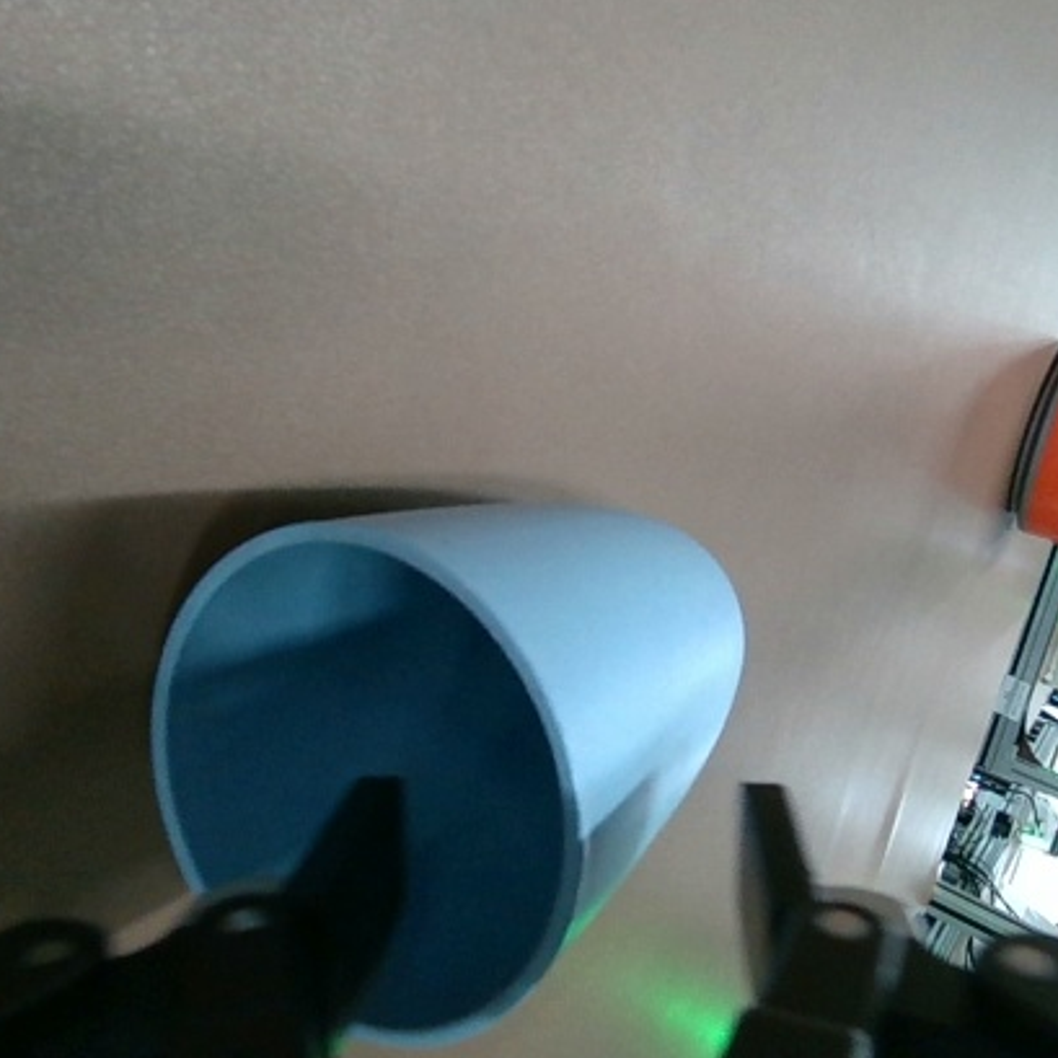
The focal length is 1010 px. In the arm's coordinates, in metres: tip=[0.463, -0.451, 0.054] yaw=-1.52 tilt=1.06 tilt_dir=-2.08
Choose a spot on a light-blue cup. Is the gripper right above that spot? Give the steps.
Light-blue cup: at (531, 660)
Spot straight below the gripper: (365, 751)
Error right in the image ≈ -0.003 m
Error up in the image ≈ 0.047 m
Image right, in the arm's axes = (cos(yaw), sin(yaw)) = (cos(-1.52), sin(-1.52)) = (0.051, -0.999)
Image up, in the arm's axes = (-sin(yaw), cos(yaw)) = (0.999, 0.051)
Move = error right · image right + error up · image up = -0.003 · (0.051, -0.999) + 0.047 · (0.999, 0.051) = (0.047, 0.005) m
Target = tip + move = (0.463, -0.451) + (0.047, 0.005) = (0.510, -0.446) m
Distance to move = √(0.047² + 0.005²) = 0.047 m
Lined up (within 0.02 m)? 0.047 ≥ 0.02, so no
